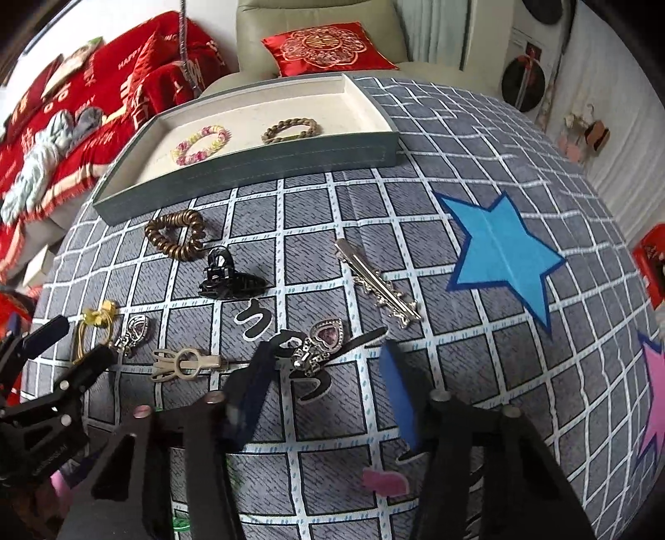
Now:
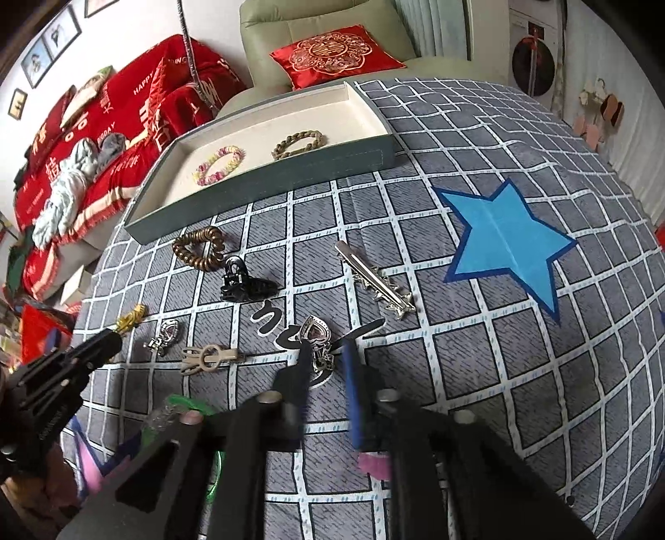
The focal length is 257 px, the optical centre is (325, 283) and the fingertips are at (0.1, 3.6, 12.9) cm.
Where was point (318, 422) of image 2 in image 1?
[318, 439]
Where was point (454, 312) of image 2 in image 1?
[457, 322]
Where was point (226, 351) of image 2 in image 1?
[206, 357]
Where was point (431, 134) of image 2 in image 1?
[429, 138]
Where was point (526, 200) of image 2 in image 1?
[521, 214]
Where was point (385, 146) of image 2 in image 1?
[388, 142]
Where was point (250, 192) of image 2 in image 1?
[235, 177]
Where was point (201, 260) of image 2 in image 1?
[177, 247]
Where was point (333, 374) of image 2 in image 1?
[332, 386]
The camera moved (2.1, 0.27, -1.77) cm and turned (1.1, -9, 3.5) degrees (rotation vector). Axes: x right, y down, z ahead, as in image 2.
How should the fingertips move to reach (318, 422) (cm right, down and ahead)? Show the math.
Match in image 1: (318, 439)
Lens distortion: large, but it has little effect on this depth
Corrected for the turn = (318, 439) rotated by (-1.1, 9, -3.5) degrees = (369, 447)
Disparity in x = 369 - 318 = 51 px
Pixels from centre = 369 - 325 = 44 px
Depth = (focal length * move right - pixels from centre * move ahead) / disparity = (257 * 2.1 - 44 * (-1.77)) / 51 = (539.7 - (-77.88)) / 51 = 617.58 / 51 = 12.1 cm
Right of the camera: about -0.3 cm
Down from the camera: about 7.3 cm
Offset = (right, down, depth) - fingertips = (-0.3, 7.3, 12.1) - (0.1, 3.6, 12.9) = (-0.4, 3.7, -0.8) cm
Between the fingers? no
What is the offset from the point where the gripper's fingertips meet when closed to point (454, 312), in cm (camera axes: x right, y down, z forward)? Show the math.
Match in image 1: (457, 322)
Lens distortion: large, but it has little effect on this depth
Corrected for the turn = (457, 322) rotated by (-1.1, 9, -3.5) degrees = (516, 321)
Disparity in x = 516 - 454 = 62 px
Pixels from centre = 516 - 325 = 191 px
Depth = (focal length * move right - pixels from centre * move ahead) / disparity = (257 * 2.1 - 191 * (-1.77)) / 62 = (539.7 - (-338.07)) / 62 = 877.77 / 62 = 14.2 cm
Right of the camera: about 7.9 cm
Down from the camera: about 1.7 cm
Offset = (right, down, depth) - fingertips = (7.9, 1.7, 14.2) - (0.1, 3.6, 12.9) = (7.8, -1.9, 1.3) cm
Between the fingers? no
